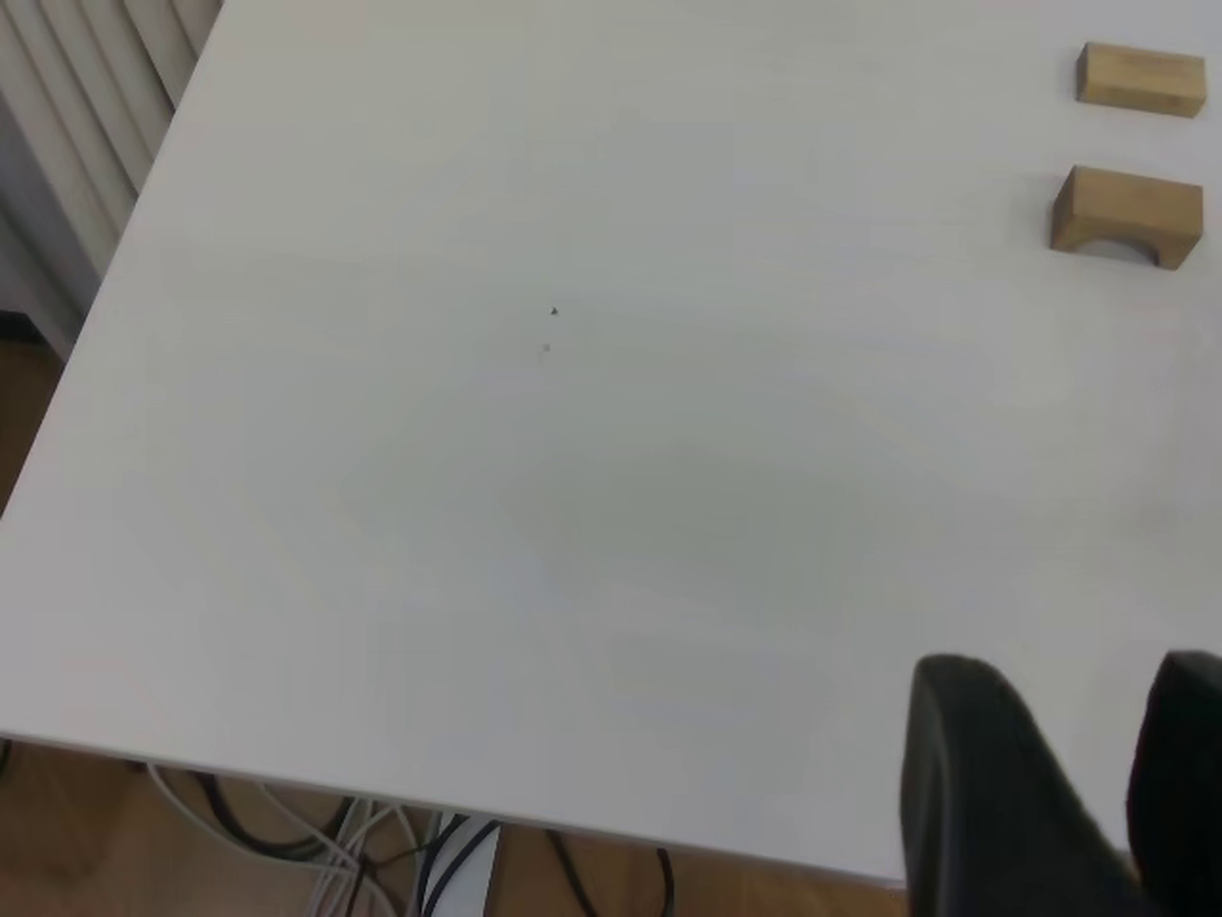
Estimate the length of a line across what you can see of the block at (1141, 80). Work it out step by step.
Real size: about 3.2 cm
Opposite edges: (1138, 108), (1146, 49)
Size in the image = sqrt((1146 - 1138)^2 + (108 - 49)^2) = 60 px
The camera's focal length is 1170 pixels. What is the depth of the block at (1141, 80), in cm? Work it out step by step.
Depth = focal length * real size / size in the image = 1170 * 3.2 / 60 = 62.4 cm
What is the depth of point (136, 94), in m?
1.083
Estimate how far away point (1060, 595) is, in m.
0.493
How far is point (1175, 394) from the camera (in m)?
0.538
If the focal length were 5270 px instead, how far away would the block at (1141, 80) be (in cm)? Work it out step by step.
Depth = focal length * real size / size in the image = 5270 * 3.2 / 60 = 281.1 cm
